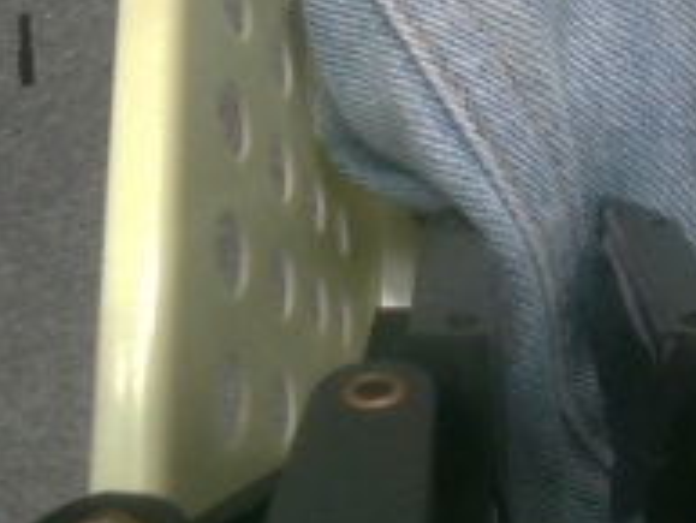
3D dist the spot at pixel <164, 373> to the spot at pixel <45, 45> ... 39.7 inches
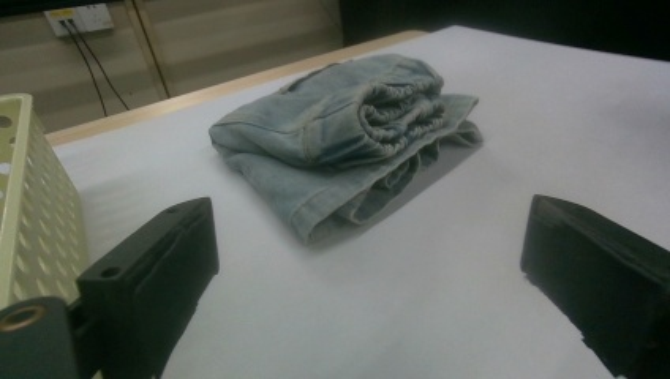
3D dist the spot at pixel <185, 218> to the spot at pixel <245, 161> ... 7.5 inches
